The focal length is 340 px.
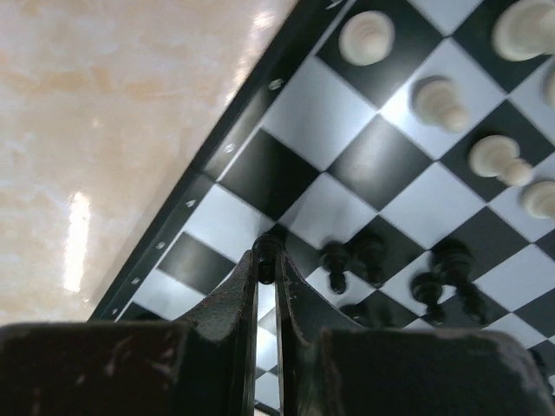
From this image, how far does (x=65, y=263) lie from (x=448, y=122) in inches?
8.44

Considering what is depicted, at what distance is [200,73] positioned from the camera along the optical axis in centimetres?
13.9

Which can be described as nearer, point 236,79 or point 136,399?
point 136,399

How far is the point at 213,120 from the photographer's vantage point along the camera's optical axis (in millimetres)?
149

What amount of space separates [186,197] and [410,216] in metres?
0.099

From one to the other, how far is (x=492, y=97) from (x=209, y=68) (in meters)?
0.107

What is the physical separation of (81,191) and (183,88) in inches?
3.19

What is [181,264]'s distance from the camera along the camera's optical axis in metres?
0.174

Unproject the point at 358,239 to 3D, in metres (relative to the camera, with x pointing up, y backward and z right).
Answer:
(-0.013, -0.156, 0.037)

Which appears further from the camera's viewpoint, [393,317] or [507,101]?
[393,317]

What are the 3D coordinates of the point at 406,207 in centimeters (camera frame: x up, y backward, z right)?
(0.1, -14.5, 5.5)

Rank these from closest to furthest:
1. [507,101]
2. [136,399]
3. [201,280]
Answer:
1. [136,399]
2. [507,101]
3. [201,280]

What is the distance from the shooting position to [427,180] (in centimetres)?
13.8

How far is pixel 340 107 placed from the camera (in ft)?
0.412

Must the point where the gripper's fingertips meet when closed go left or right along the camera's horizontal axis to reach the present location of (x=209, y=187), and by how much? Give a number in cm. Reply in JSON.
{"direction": "left", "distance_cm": 2.6}

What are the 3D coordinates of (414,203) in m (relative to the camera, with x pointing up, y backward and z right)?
(0.003, -0.144, 0.058)

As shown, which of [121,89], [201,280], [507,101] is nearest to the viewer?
[507,101]

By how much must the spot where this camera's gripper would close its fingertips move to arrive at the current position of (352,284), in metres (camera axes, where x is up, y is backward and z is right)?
(-0.017, -0.021, 0.041)

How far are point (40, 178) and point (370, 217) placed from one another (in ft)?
0.543

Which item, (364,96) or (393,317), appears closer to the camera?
(364,96)

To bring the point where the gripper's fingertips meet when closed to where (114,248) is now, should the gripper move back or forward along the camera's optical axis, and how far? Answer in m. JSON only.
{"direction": "forward", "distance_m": 0.044}

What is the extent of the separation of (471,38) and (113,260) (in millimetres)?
201

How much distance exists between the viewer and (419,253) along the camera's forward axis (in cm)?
15.7

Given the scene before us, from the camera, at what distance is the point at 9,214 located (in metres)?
0.187

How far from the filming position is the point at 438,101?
0.363ft

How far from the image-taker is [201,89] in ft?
0.466

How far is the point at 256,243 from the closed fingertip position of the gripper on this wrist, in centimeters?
1.2
